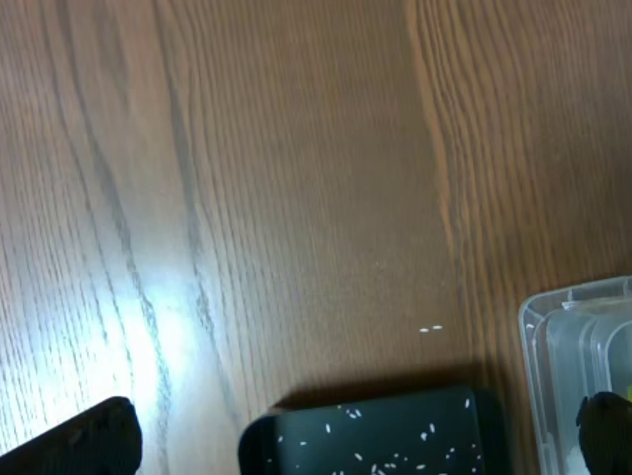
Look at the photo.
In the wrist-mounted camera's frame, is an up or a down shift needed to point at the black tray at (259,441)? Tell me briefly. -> Down from the camera's view.
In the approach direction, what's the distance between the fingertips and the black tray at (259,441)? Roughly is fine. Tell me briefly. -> Still 184 mm.
